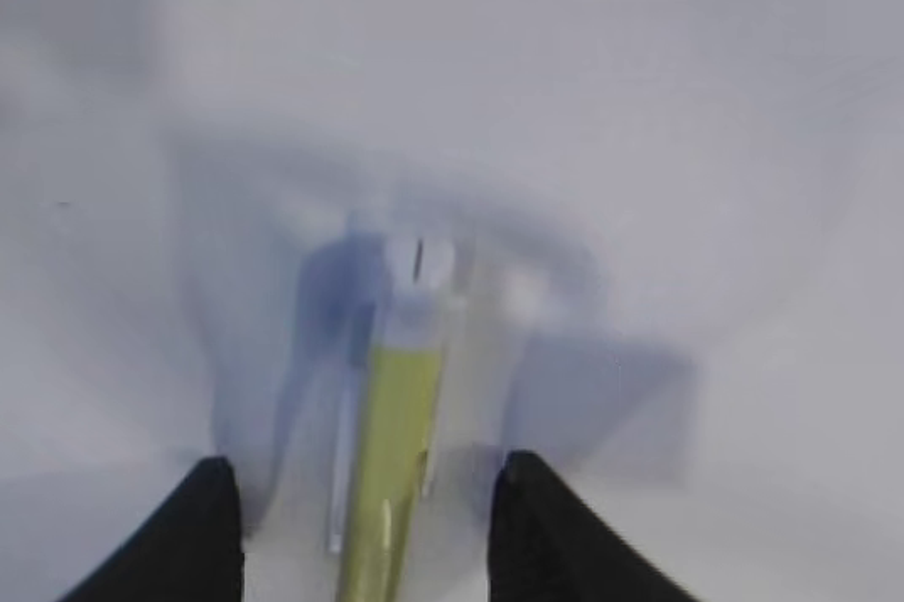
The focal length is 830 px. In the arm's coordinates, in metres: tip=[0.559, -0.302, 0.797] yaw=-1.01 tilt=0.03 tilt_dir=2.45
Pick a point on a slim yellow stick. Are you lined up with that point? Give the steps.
Slim yellow stick: pixel (390, 523)
Where the gripper would land: (359, 479)
Error right in the picture ≈ 0.004 m
Error up in the picture ≈ -0.001 m
Picture right, in the arm's axes = (cos(yaw), sin(yaw)) = (cos(-1.01), sin(-1.01)) = (0.532, -0.847)
Picture up, in the arm's axes = (-sin(yaw), cos(yaw)) = (0.847, 0.532)
Move = error right × picture right + error up × picture up = 0.004 × (0.532, -0.847) + (-0.001) × (0.847, 0.532) = (0.001, -0.004) m
Target = tip + move = (0.559, -0.302) + (0.001, -0.004) = (0.560, -0.306) m
Distance to move = √(0.001² + (-0.004)²) = 0.004 m
Lined up (within 0.02 m)? 0.004 < 0.02, so yes
